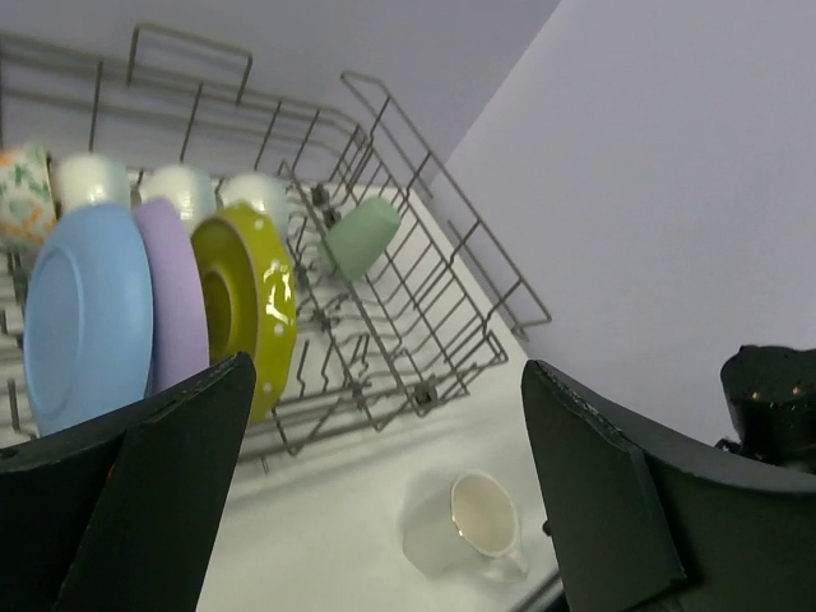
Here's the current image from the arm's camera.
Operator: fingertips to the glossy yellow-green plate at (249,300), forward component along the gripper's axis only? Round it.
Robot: Looks like 18 centimeters.
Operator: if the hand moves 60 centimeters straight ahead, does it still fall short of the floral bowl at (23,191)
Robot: No
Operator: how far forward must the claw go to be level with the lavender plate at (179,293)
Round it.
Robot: 13 centimeters along the approach axis.
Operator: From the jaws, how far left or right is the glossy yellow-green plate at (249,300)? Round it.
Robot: 12 centimeters left, roughly.
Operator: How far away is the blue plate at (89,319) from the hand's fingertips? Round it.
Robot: approx 26 centimeters
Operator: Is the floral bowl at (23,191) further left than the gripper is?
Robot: Yes
